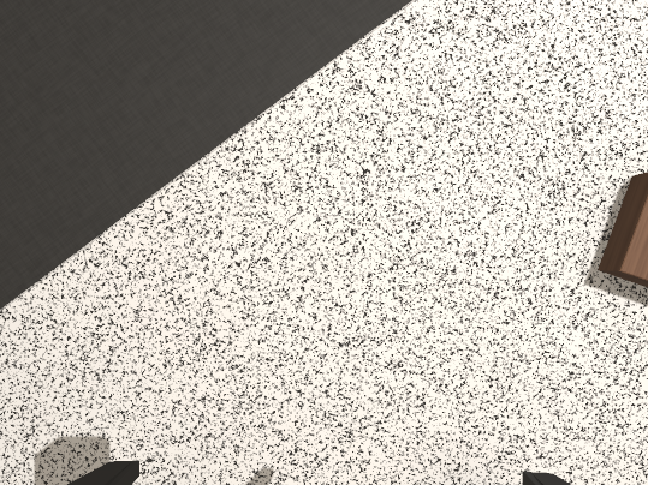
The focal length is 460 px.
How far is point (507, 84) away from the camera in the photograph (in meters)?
0.312

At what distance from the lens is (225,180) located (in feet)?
1.025

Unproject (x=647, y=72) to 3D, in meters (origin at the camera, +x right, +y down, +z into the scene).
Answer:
(0.213, -0.111, 0.311)

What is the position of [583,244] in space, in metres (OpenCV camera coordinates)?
(0.173, 0.002, 0.307)

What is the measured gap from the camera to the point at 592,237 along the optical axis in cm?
30.7

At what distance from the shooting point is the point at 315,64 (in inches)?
48.19

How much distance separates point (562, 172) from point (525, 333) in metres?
0.110

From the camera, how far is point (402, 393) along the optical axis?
0.305m

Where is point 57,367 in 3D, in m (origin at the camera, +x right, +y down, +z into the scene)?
(-0.180, 0.085, 0.309)

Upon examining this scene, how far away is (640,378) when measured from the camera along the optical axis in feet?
0.995

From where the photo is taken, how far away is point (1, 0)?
1242mm

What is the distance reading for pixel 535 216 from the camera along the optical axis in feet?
1.012

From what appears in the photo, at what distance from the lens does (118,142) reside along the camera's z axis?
122.4 centimetres
